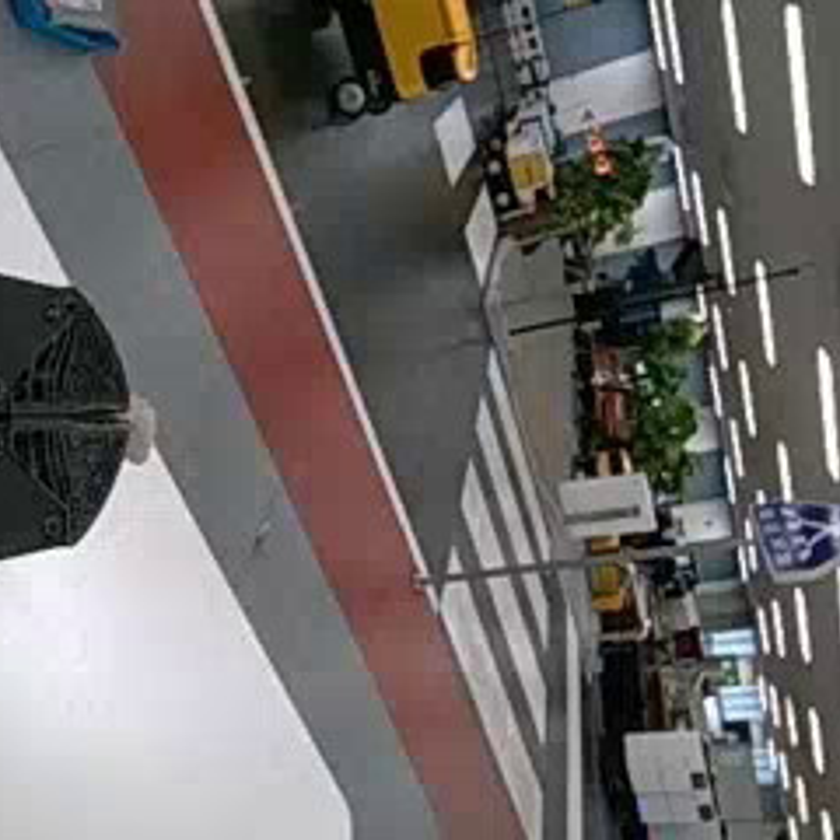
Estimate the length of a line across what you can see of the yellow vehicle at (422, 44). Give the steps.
Real size ~ 62.2 cm
Opposite edges: (354, 56), (475, 36)
Apparent size = sqrt((475 - 354)**2 + (56 - 36)**2) = 123 px
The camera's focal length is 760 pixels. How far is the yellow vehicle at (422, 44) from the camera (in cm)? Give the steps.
Depth = focal length * real size / apparent size = 760 * 62.2 / 123 = 384.3 cm
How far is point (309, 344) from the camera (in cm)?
305.4
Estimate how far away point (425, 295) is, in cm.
495.4
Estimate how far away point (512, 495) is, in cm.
613.2
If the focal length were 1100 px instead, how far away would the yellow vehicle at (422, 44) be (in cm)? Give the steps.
Depth = focal length * real size / apparent size = 1100 * 62.2 / 123 = 556.3 cm
